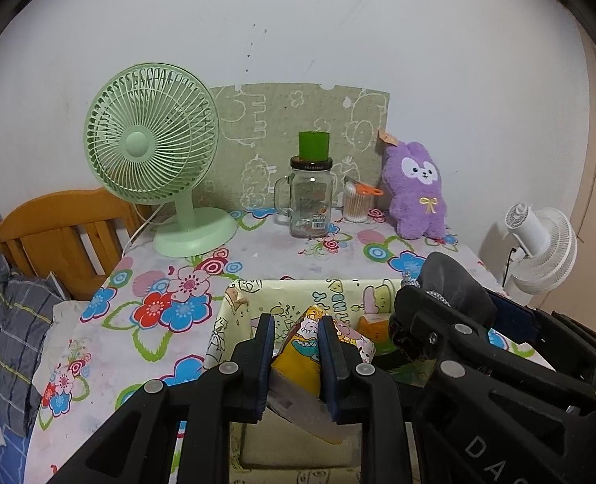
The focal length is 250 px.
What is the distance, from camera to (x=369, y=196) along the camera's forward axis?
490mm

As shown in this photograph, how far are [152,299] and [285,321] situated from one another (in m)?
0.223

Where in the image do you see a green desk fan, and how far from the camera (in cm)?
[150, 138], 25.7 cm

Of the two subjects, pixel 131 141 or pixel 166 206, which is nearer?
pixel 131 141

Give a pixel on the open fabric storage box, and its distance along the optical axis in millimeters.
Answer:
(230, 322), 179 millimeters

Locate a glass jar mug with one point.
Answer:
(311, 198)

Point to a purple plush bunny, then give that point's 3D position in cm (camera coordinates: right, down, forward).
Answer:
[418, 194], at (23.8, -9.7, 44.4)

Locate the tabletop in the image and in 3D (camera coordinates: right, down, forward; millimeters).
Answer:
(274,258), at (-38, 27, 406)

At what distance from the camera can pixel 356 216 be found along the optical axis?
51.6 centimetres

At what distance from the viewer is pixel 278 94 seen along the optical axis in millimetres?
447

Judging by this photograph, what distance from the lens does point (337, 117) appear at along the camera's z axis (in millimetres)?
481

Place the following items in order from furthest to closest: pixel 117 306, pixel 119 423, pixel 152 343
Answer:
pixel 117 306
pixel 152 343
pixel 119 423

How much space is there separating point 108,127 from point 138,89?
6.8cm

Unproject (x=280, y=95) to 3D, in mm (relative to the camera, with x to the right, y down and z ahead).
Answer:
(-36, -305, 449)

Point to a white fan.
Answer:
(540,250)

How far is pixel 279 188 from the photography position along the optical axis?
54.7cm

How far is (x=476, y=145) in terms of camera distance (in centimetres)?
51.3

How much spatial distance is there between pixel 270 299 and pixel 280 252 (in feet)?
0.720

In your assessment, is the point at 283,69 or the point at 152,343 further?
the point at 283,69

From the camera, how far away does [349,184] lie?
505 mm

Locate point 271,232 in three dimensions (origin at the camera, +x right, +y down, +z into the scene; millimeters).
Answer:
(-51, -18, 476)

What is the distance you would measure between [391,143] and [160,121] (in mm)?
445

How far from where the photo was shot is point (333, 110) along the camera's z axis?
0.473m
